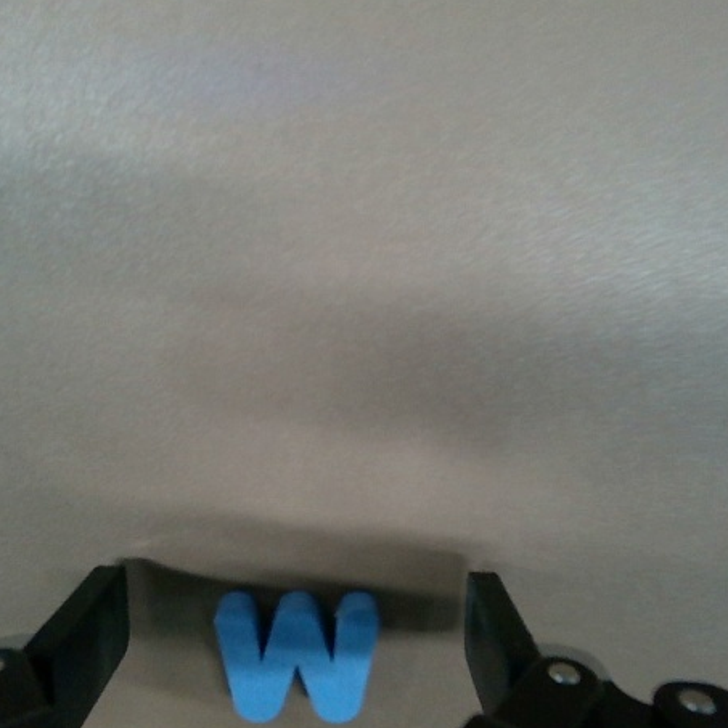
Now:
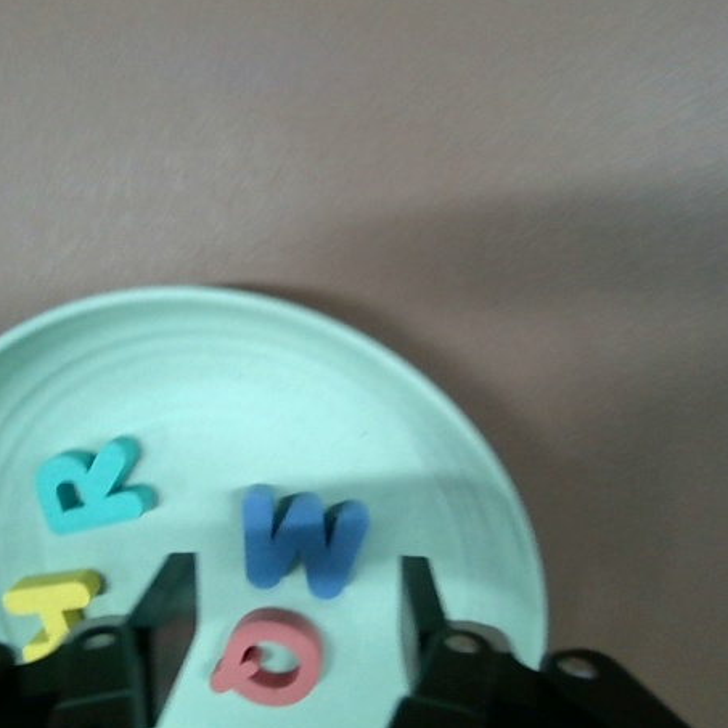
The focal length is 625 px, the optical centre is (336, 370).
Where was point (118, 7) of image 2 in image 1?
out of view
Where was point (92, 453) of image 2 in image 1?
out of view
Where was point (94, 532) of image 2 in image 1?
out of view
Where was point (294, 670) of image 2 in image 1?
out of view
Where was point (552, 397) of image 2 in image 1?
out of view
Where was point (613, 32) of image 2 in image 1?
out of view
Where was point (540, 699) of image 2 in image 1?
on the gripper
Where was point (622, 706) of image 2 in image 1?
on the gripper
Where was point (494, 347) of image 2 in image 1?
out of view
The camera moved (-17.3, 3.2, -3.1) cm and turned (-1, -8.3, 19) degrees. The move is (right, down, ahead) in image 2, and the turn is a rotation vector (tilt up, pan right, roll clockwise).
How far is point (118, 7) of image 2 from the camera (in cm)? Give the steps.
Match in image 1: out of view, so can't triangulate
Depth ≈ 17.2 cm
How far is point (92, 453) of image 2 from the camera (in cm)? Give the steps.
Match in image 1: out of view, so can't triangulate
Depth ≈ 19.6 cm
